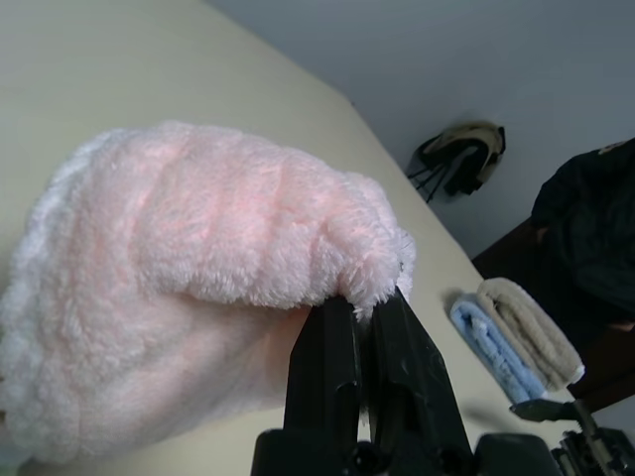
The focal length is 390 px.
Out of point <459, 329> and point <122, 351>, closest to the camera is point <122, 351>.
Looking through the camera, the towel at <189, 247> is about 92 millimeters away.
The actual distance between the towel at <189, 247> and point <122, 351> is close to 32 millimeters.
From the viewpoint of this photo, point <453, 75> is 1581 millimeters away.
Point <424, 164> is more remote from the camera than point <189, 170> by 1869 millimeters.
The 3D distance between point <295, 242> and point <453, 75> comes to 1721 millimeters.
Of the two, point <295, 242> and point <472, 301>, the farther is point <472, 301>.
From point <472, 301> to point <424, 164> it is 1505 millimeters.
